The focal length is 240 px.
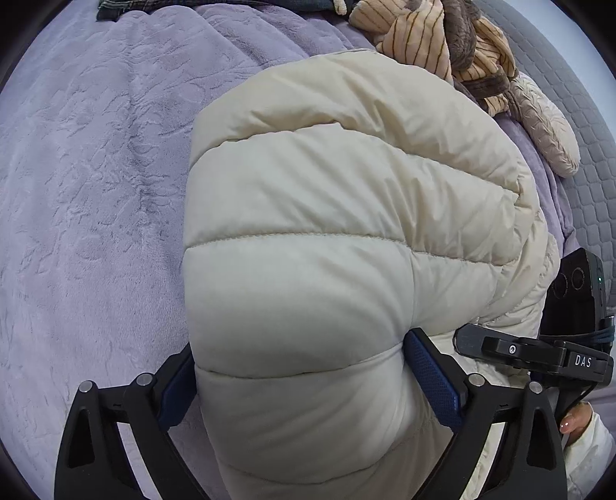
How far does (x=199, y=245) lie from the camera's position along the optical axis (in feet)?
0.267

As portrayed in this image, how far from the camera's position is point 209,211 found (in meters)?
0.080

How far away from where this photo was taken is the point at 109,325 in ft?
0.389

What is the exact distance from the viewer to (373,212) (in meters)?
0.085

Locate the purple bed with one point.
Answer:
(88, 185)

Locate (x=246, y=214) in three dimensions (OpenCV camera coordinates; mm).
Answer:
(-22, -16, 77)

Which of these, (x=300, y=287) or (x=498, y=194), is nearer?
(x=300, y=287)

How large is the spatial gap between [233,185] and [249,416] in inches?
3.51

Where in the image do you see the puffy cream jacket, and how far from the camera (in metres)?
[327,239], 0.080 metres

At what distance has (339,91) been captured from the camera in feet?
0.276

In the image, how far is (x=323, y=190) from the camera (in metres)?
0.079

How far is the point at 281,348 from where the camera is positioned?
0.076 m

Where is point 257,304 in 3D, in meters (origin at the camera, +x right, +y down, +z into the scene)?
(-0.017, 0.013, 0.074)

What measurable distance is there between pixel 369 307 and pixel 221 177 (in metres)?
0.073

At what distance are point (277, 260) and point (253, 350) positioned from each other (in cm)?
3.2

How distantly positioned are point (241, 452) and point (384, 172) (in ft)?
0.444

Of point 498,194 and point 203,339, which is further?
point 498,194

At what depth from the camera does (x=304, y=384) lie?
8.1 cm
